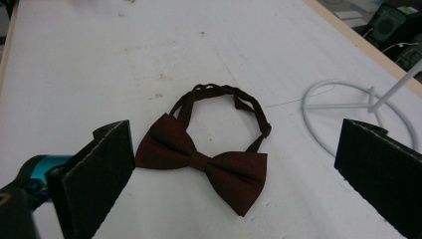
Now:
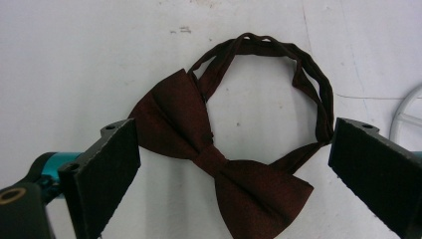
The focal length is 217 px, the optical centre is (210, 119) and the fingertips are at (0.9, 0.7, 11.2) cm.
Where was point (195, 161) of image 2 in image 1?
[189, 164]
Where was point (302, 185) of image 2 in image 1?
[260, 155]
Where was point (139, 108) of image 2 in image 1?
[143, 144]
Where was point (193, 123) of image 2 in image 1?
[181, 140]
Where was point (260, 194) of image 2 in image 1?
[237, 169]
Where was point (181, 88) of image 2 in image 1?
[167, 123]
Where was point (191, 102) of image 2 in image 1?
[176, 129]
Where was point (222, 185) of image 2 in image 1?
[211, 171]
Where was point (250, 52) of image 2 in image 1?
[203, 97]
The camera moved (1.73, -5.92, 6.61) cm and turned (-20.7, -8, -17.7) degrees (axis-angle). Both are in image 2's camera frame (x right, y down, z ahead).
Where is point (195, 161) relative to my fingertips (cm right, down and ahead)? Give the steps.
Match in image 1: (189, 164)
Lens distortion: small
Corrected for the turn = (189, 164) rotated by (20.7, 8, 17.7) degrees = (219, 82)
Disparity in y = 82 - 161 = -79 px
Pixels from centre = 82 - 119 = -37 px
Depth = (focal length × move down - pixels from centre × move ahead) / disparity = (217 × (-5.92) - (-37) × 6.61) / (-79) = (-1284.64 - (-244.57)) / (-79) = -1040.07 / (-79) = 13.2 cm
Right of the camera = (x - centre x) × depth / focal length = (195 - 210) × 13.2 / 217 = -0.9 cm
Down from the camera = (y - centre y) × depth / focal length = (161 - 119) × 13.2 / 217 = 2.6 cm
Offset = (right, down, depth) - fingertips = (-0.9, 2.6, 13.2) - (0.9, 0.7, 11.2) = (-1.8, 1.9, 2.0) cm
Would closing now pinch that exact spot? no
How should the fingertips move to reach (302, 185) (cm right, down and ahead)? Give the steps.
Match in image 1: (260, 155)
Lens distortion: small
Corrected for the turn = (260, 155) rotated by (20.7, 8, 17.7) degrees = (291, 96)
Disparity in y = 96 - 185 = -89 px
Pixels from centre = 96 - 119 = -23 px
Depth = (focal length × move down - pixels from centre × move ahead) / disparity = (217 × (-5.92) - (-23) × 6.61) / (-89) = (-1284.64 - (-152.03)) / (-89) = -1132.61 / (-89) = 12.7 cm
Right of the camera = (x - centre x) × depth / focal length = (302 - 210) × 12.7 / 217 = 5.4 cm
Down from the camera = (y - centre y) × depth / focal length = (185 - 119) × 12.7 / 217 = 3.9 cm
Offset = (right, down, depth) - fingertips = (5.4, 3.9, 12.7) - (0.9, 0.7, 11.2) = (4.5, 3.2, 1.5) cm
Would closing now pinch that exact spot? no
